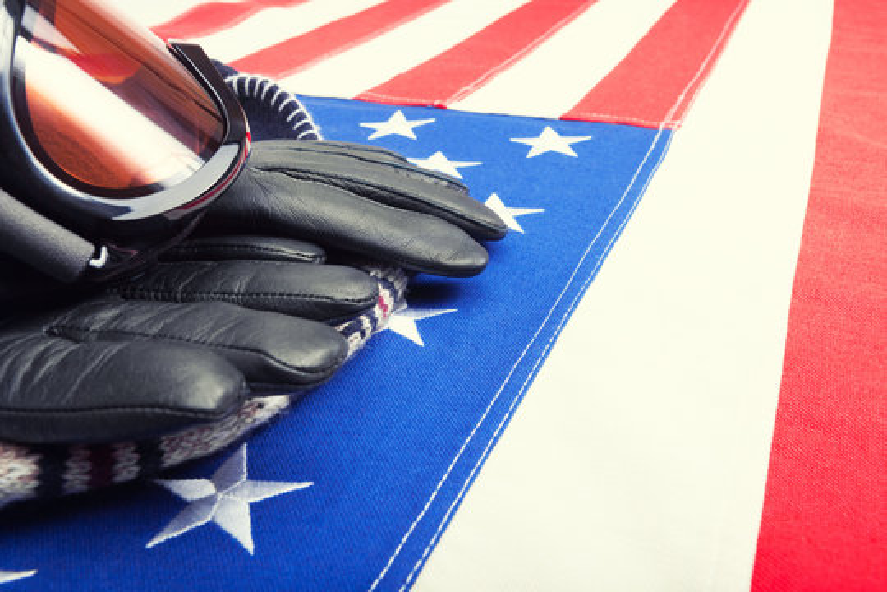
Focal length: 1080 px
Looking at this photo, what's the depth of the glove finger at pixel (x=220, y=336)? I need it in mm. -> That's 347 mm.
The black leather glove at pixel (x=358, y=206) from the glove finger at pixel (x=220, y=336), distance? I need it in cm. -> Somewhere around 9.7 cm.
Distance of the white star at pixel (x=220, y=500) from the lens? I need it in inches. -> 13.9 in from the camera.
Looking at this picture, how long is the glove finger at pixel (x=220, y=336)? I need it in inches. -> Probably 3.7 in.
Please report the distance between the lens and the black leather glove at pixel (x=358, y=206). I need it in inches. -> It's roughly 16.6 in from the lens.
